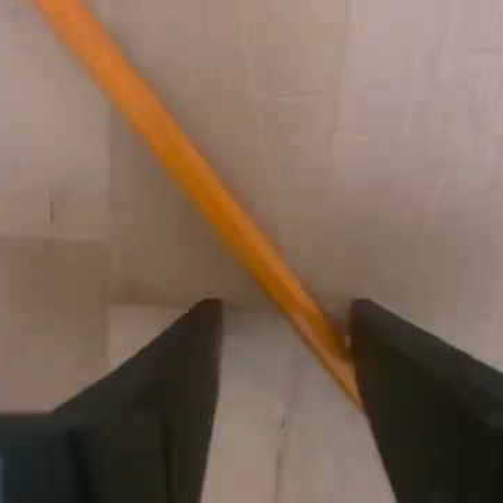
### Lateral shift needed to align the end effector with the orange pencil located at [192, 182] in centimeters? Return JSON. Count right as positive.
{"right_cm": -1.7}

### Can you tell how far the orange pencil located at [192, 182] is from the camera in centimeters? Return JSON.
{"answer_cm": 8.1}

